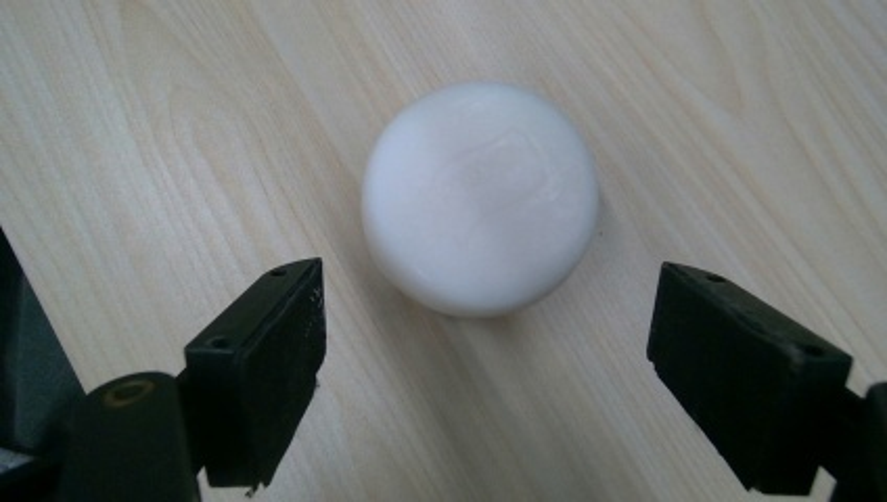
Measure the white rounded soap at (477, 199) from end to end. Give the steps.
True size ≈ 6.2 cm
Endpoints: (362, 199), (597, 199)
Apparent size = 597 − 362 = 235 px
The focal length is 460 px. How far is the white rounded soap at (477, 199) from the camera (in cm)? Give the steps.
Depth = focal length × true size ÷ apparent size = 460 × 6.2 ÷ 235 = 12.1 cm
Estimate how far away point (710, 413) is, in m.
0.07
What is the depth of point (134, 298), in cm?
14.7
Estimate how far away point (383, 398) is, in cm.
14.6
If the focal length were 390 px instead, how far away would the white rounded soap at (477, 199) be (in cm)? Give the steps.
Depth = focal length × true size ÷ apparent size = 390 × 6.2 ÷ 235 = 10.3 cm
